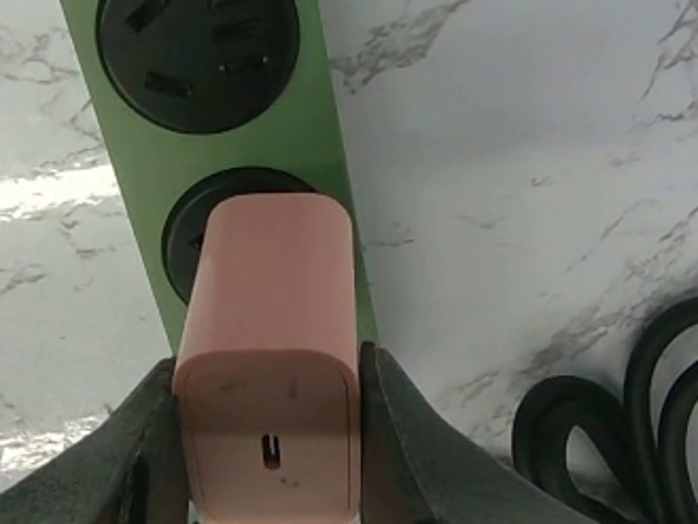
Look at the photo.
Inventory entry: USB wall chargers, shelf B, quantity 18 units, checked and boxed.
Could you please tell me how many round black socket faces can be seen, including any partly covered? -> Two round black socket faces can be seen.
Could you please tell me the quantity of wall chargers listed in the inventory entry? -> 18 units
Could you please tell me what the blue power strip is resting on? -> The strip is green, on a marbled surface.
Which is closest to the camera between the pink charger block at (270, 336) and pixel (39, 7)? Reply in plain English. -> The pink charger block at (270, 336) is nearer.
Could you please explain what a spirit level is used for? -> A spirit level is used to check whether a surface is perfectly horizontal or vertical.
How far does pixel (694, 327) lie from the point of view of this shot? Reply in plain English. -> Depth: 22.6 cm.
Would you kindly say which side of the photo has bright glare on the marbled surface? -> The bright glare is on the left side of the photo.
